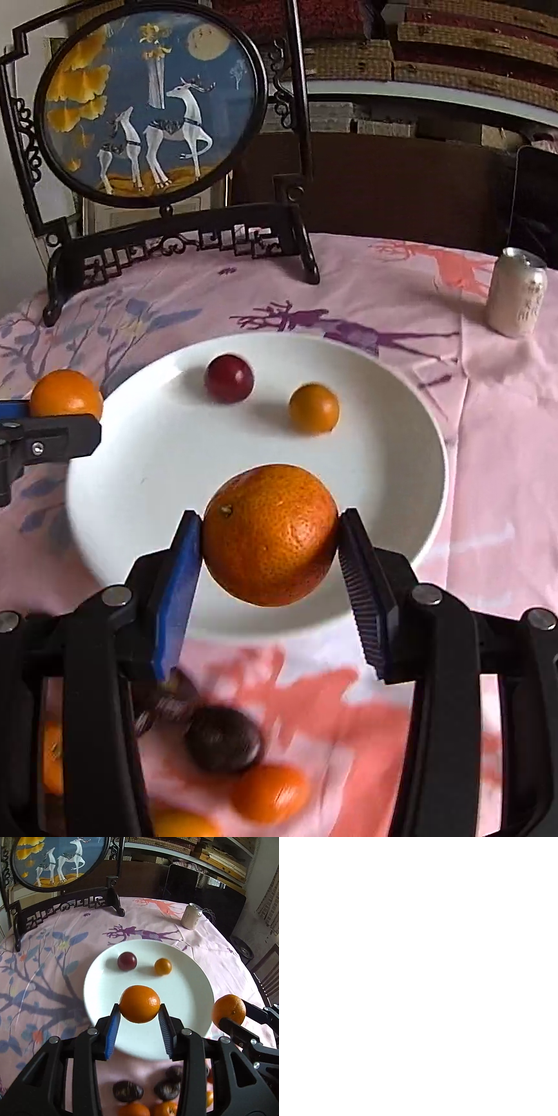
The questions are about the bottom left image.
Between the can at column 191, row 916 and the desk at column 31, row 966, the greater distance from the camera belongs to the can.
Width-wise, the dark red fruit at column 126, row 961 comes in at 40 mm.
